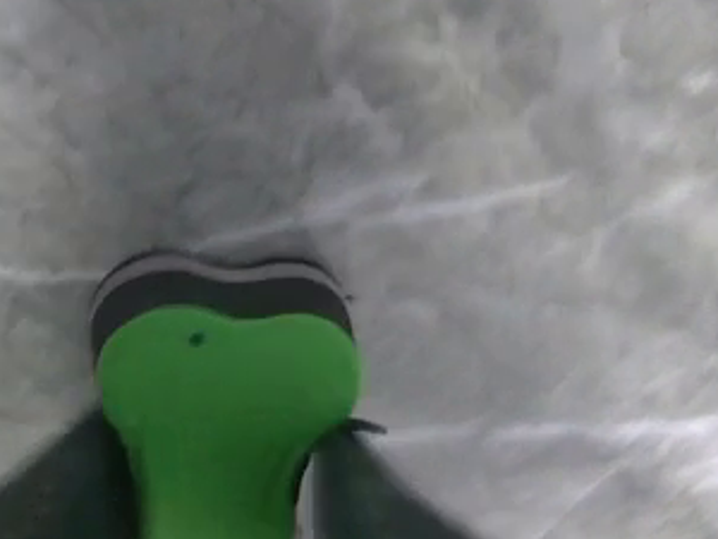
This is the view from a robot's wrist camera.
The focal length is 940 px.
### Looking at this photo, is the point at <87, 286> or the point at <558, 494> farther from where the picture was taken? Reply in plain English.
When the point at <87, 286> and the point at <558, 494> are compared by camera distance, the farther is the point at <558, 494>.

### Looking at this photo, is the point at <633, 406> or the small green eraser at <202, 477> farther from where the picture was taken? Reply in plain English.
When the point at <633, 406> and the small green eraser at <202, 477> are compared by camera distance, the farther is the point at <633, 406>.

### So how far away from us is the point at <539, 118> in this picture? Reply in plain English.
The camera sees the point at <539, 118> at a depth of 13.9 centimeters.

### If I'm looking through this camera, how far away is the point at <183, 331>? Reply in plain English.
The point at <183, 331> sits 12.2 centimeters from the camera.

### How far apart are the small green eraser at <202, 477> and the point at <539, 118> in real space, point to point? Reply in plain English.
The point at <539, 118> lies at a distance from the small green eraser at <202, 477> of about 7.1 centimeters.

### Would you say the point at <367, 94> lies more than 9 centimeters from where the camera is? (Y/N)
Y

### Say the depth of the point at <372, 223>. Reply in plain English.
The distance from the camera to the point at <372, 223> is 14.1 centimeters.

